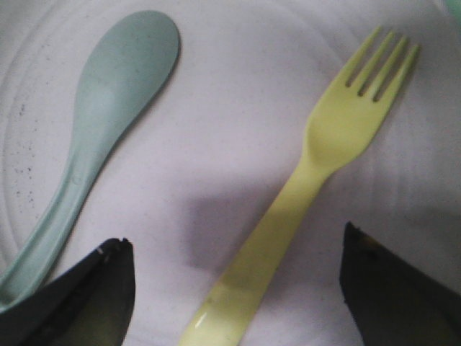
Q: A guess about which side of the teal spoon near (132, 61) the yellow fork near (346, 118) is on turned out incorrect. Which side was guessed, right or left?
A: left
Q: A bar sliding in from the right side of the image would reach which one last, the teal spoon near (132, 61) or the yellow fork near (346, 118)?
A: the teal spoon
Q: Which of the teal spoon near (132, 61) or the yellow fork near (346, 118) sits with a smaller gap to the image's lower border?
A: the yellow fork
